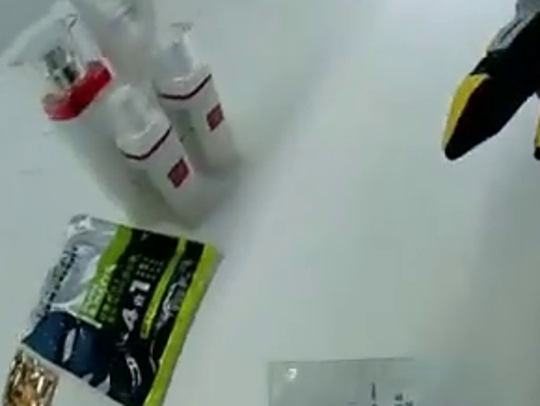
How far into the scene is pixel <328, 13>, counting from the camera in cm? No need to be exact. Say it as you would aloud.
forty-three centimetres
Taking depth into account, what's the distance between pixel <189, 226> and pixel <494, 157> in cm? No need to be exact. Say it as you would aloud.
twenty-three centimetres
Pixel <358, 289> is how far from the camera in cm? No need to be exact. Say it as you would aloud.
twenty-three centimetres
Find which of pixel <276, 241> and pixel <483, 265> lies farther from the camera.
pixel <276, 241>
